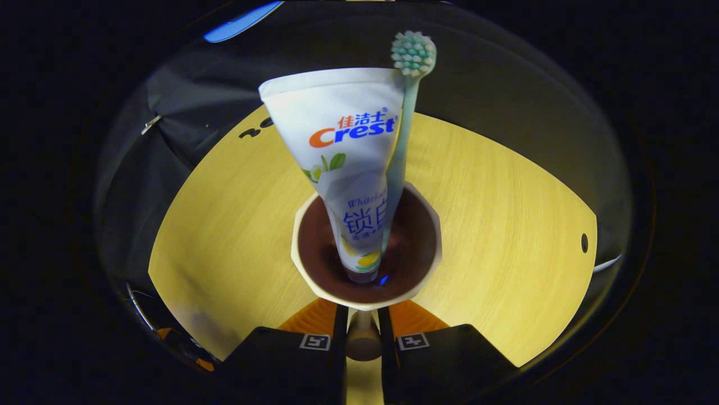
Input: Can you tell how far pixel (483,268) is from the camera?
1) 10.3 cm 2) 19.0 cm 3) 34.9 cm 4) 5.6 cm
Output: 2
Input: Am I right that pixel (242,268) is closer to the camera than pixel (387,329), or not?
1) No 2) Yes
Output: 1
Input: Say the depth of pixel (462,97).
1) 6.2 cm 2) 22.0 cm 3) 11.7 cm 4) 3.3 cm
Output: 2
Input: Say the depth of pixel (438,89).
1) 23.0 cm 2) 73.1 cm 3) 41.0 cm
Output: 1
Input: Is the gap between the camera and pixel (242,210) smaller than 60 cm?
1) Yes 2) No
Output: 1
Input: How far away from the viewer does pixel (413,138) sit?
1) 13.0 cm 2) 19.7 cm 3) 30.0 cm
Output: 3
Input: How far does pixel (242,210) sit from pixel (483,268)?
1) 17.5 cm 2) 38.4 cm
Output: 2
